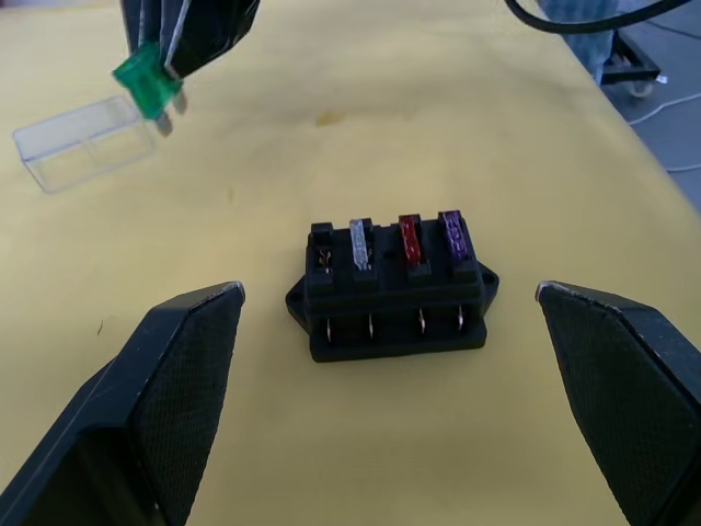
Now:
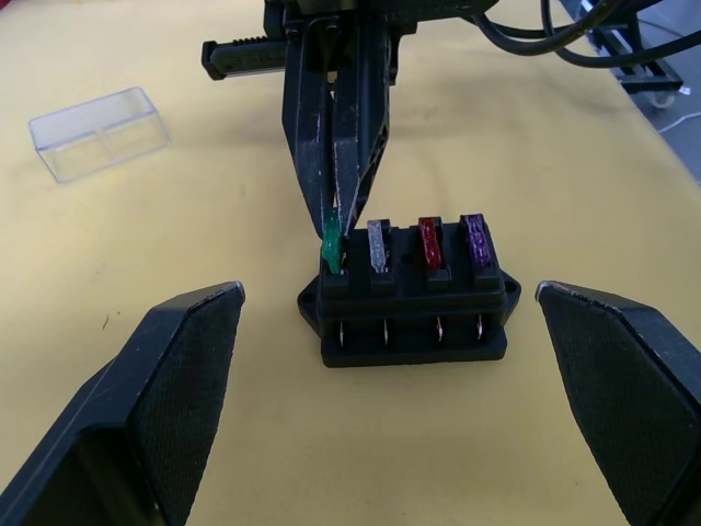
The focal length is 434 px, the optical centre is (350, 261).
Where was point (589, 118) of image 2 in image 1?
[564, 114]
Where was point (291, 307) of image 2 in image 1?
[280, 307]
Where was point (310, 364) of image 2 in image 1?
[299, 361]
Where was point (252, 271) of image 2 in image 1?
[241, 273]
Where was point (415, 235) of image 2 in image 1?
[396, 232]
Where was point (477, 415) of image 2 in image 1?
[460, 403]
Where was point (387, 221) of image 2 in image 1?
[368, 220]
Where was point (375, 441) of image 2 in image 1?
[364, 431]
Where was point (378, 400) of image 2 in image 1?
[366, 393]
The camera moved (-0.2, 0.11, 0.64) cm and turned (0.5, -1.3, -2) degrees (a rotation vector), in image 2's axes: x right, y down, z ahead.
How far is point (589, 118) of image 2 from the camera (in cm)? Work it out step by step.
Match in image 1: (564, 114)
Lens distortion: small
With the camera's turn undone = (564, 114) rotated by (-0.5, 1.3, 2) degrees = (581, 124)
Parallax in x = 581 − 589 = -8 px, too small to triangulate
Estimated depth ≈ 23.7 cm
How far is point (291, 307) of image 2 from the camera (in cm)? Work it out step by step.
Match in image 1: (280, 307)
Lens distortion: small
With the camera's turn undone = (280, 307) rotated by (-0.5, 1.3, 2) degrees = (288, 308)
Parallax in x = 288 − 291 = -3 px, too small to triangulate
Estimated depth ≈ 16.7 cm
